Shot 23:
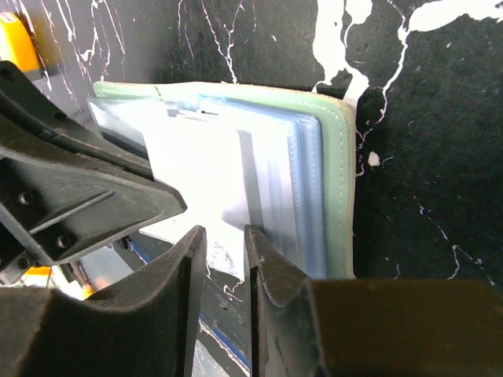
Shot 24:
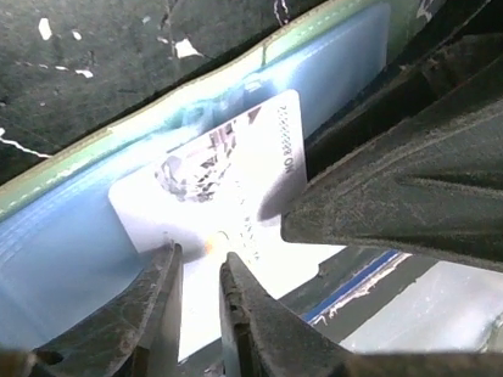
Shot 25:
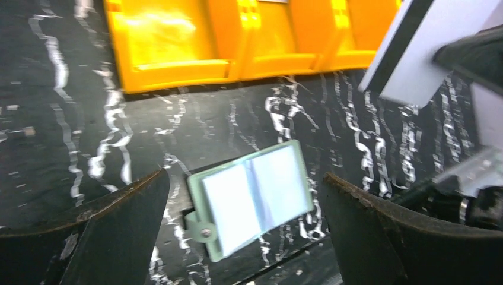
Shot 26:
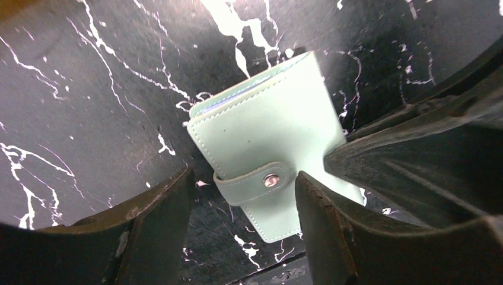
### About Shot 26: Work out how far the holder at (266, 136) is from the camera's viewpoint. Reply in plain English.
That's 144 mm.

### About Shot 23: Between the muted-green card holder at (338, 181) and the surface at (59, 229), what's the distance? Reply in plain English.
I get 148 mm.

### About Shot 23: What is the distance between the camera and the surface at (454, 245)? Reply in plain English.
100 mm from the camera.

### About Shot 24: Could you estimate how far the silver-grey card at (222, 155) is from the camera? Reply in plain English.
138 mm, roughly.

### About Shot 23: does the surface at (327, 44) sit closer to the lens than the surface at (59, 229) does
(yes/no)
yes

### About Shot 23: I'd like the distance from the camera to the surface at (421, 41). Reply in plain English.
I'd estimate 83 mm.

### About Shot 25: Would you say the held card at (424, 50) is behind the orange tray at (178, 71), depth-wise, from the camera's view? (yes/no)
no

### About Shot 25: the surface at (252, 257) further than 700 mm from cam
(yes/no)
no

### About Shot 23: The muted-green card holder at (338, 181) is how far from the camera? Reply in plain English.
About 108 mm from the camera.

